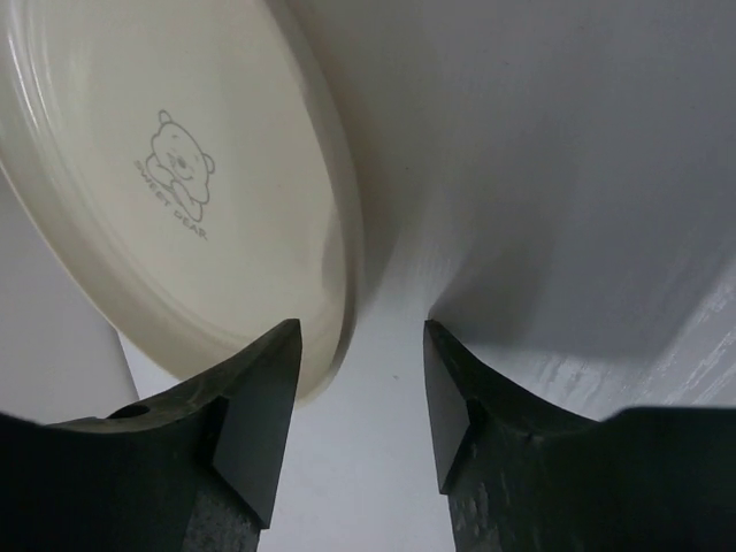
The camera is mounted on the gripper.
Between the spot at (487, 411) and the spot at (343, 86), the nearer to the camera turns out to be the spot at (487, 411).
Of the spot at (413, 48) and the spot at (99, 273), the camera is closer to the spot at (413, 48).
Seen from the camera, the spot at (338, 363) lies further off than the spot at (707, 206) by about 6 cm.
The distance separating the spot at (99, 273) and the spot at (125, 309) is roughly 2 cm.
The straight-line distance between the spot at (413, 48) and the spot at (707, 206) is 7 cm.
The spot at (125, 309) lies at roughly 23 cm from the camera.
